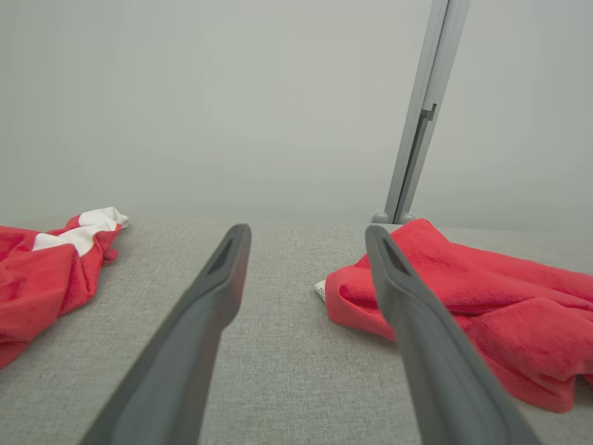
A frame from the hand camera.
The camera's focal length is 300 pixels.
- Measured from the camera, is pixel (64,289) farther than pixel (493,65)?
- no
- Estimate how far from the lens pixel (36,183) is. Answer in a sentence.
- The distance between the lens and pixel (36,183) is 27.6 inches.
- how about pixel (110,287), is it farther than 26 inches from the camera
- no
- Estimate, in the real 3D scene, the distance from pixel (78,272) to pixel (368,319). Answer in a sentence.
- The direct distance between pixel (78,272) and pixel (368,319) works out to 9.3 inches.
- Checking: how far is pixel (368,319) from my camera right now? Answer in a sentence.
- The depth of pixel (368,319) is 8.5 inches.
